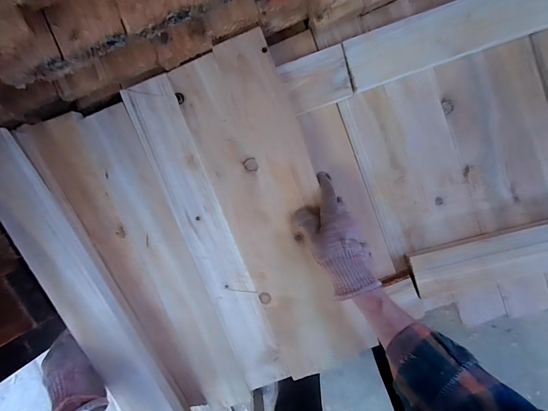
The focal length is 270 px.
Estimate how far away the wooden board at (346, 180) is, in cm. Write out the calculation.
Endpoints: (318, 108), (379, 278)
Real size ≈ 28.2 cm
Size in the image = √((379 - 318)² + (278 - 108)²) = 181 px
Depth = focal length × real size / size in the image = 270 × 28.2 / 181 = 42.1 cm
